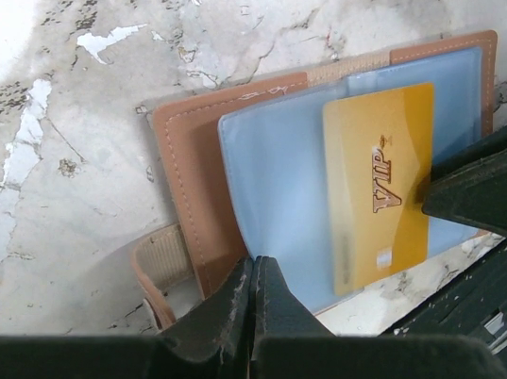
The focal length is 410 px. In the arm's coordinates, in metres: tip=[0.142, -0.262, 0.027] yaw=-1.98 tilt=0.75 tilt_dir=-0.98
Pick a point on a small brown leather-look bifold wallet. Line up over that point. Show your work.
Small brown leather-look bifold wallet: at (202, 239)
Where the gripper would land: (240, 251)
Gap right in the image ≈ -0.017 m
Gap up in the image ≈ 0.009 m
Image right, in the arm's axes = (cos(yaw), sin(yaw)) = (cos(-1.98), sin(-1.98)) = (-0.398, -0.917)
Image up, in the arm's axes = (-sin(yaw), cos(yaw)) = (0.917, -0.398)
Move = gap right × image right + gap up × image up = -0.017 × (-0.398, -0.917) + 0.009 × (0.917, -0.398) = (0.015, 0.012) m
New position = tip + move = (0.142, -0.262) + (0.015, 0.012) = (0.157, -0.250) m
Distance to move = √(0.015² + 0.012²) = 0.019 m
Already lined up (within 0.02 m)? 0.019 < 0.02, so yes
